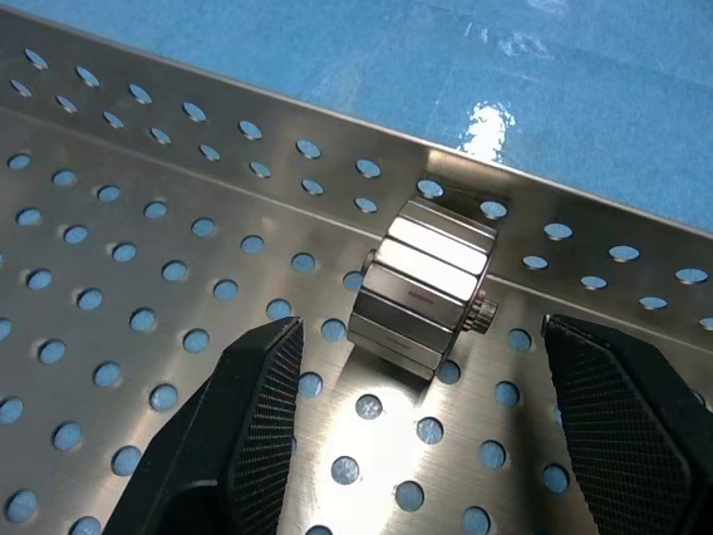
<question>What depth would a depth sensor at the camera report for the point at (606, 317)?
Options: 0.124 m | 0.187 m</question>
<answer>0.124 m</answer>
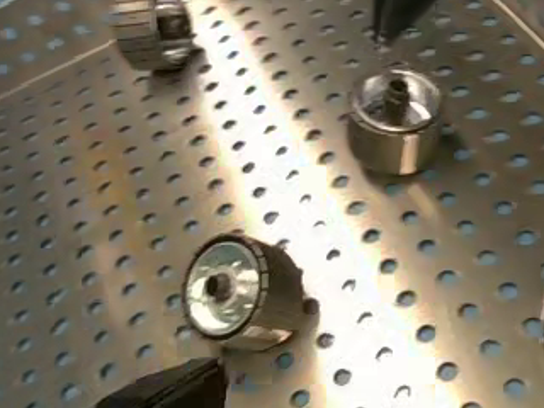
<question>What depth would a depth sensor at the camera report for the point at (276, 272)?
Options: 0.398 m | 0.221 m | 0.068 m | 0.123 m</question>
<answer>0.221 m</answer>
